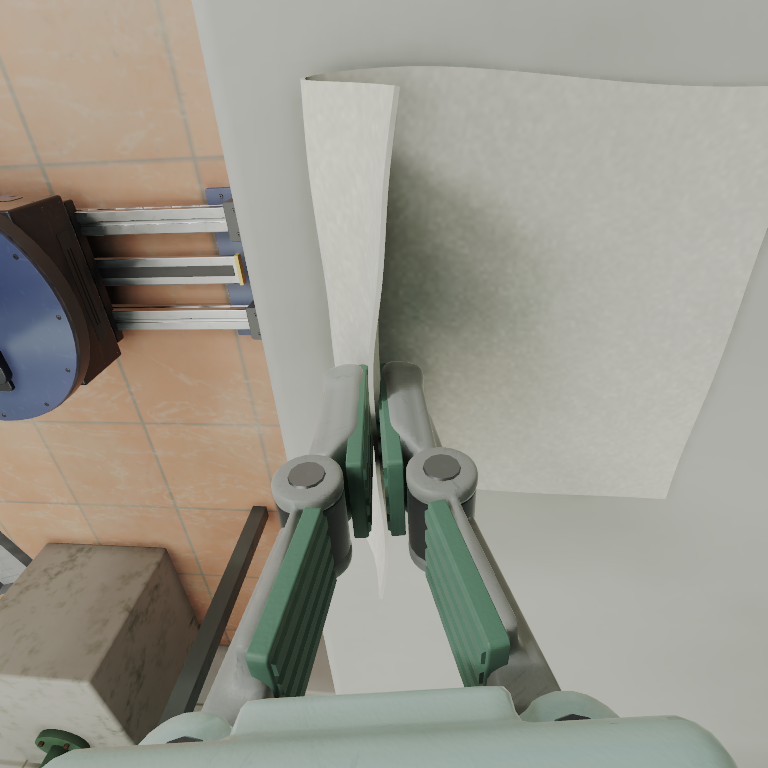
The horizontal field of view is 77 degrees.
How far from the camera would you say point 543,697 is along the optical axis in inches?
2.47

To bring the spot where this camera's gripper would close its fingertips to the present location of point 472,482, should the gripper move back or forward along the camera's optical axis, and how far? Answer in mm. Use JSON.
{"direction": "back", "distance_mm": 39}

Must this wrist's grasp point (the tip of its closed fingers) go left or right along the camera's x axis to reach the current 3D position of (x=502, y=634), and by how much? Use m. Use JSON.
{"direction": "right", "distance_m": 0.020}

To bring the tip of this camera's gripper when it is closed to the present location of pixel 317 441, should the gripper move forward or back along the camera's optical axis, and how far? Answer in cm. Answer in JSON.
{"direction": "back", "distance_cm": 2.3}

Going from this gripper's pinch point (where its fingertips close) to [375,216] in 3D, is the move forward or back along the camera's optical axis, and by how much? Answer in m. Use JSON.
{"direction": "back", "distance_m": 0.022}

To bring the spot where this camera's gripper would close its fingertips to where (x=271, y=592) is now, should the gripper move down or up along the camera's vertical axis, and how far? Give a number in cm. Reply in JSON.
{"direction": "down", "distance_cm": 2.2}

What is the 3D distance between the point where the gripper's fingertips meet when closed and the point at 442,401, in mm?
68

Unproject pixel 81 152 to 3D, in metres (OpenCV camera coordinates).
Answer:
(-0.553, -0.423, 0.885)

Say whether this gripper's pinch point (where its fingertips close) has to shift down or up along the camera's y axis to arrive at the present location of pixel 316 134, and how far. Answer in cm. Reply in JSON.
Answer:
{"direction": "up", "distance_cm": 7.9}

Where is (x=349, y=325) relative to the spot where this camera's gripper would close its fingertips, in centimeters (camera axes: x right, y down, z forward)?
(-0.8, -2.9, 1.1)

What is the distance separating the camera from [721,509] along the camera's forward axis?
8.54 inches

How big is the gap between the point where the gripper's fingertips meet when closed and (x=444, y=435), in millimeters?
78

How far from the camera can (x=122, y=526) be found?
144.9cm

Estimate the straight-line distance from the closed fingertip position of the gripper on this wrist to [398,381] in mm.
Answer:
15

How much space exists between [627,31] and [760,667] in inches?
13.05

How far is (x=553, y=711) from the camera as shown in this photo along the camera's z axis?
0.201ft

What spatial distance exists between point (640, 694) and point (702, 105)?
32.8 cm

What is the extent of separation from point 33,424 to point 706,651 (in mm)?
1474

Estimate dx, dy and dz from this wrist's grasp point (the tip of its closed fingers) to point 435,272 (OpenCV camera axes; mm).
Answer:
(20, -51, 34)

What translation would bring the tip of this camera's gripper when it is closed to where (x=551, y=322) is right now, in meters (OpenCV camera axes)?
(0.063, -0.034, 0.040)
